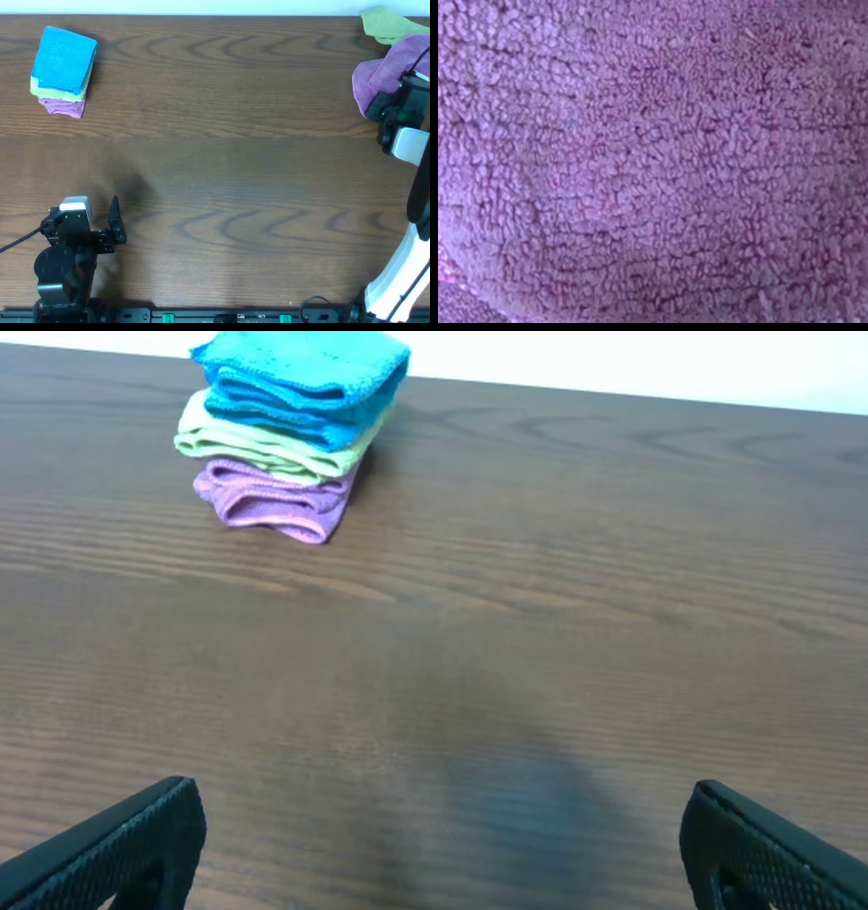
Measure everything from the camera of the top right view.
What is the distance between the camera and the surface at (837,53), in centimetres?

About 10.2cm from the camera.

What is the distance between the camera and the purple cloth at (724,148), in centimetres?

About 9.9cm from the camera.

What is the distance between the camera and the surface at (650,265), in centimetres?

About 9.5cm from the camera.

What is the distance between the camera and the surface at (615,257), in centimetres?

About 9.6cm from the camera.

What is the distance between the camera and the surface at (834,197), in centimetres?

About 9.3cm from the camera.

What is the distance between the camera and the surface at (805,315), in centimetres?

About 8.8cm from the camera.

